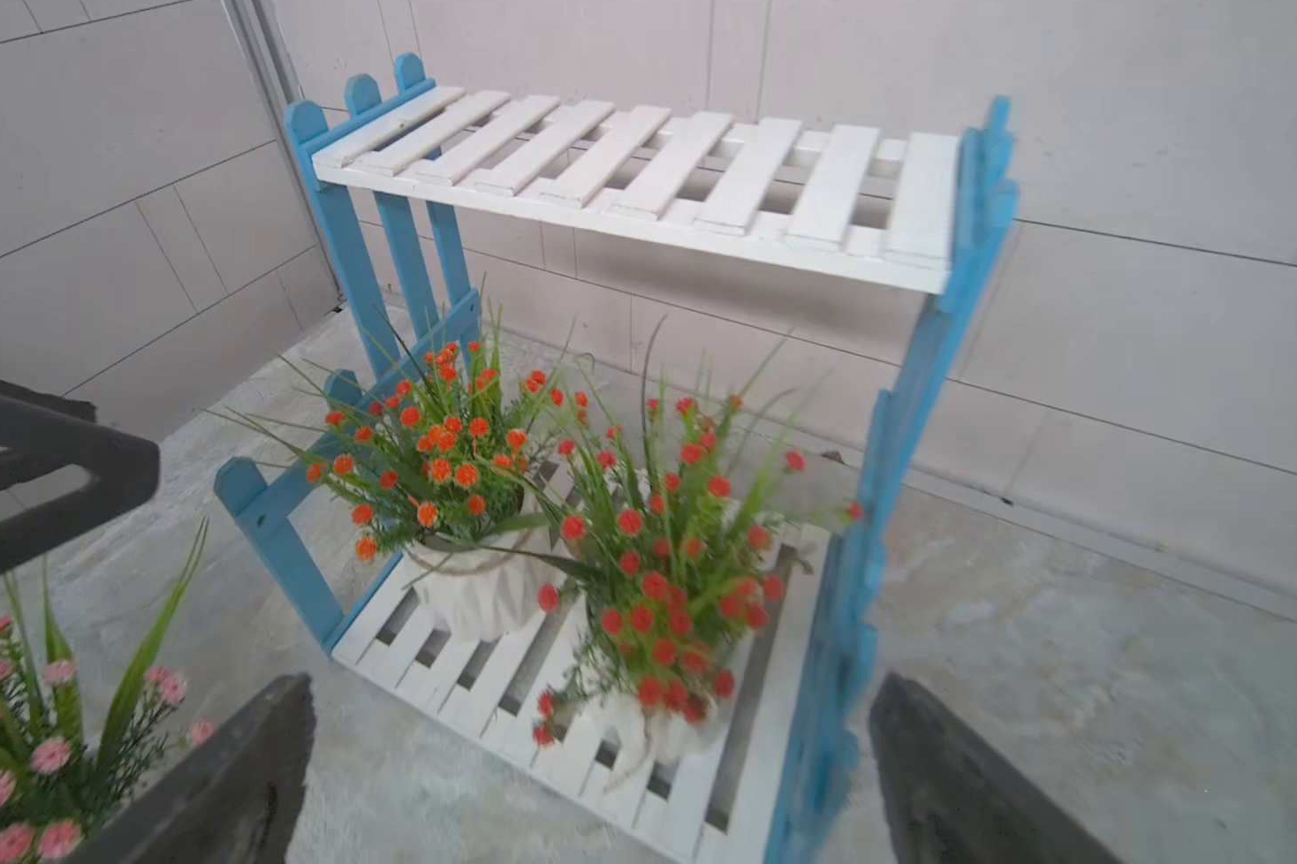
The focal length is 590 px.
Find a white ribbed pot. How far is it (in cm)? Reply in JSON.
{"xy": [478, 593], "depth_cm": 35.6}
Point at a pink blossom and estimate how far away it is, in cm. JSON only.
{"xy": [48, 759], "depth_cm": 22.4}
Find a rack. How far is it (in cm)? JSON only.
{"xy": [902, 210], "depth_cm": 20.2}
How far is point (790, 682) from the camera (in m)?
0.368
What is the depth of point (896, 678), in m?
0.090
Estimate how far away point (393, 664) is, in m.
0.391
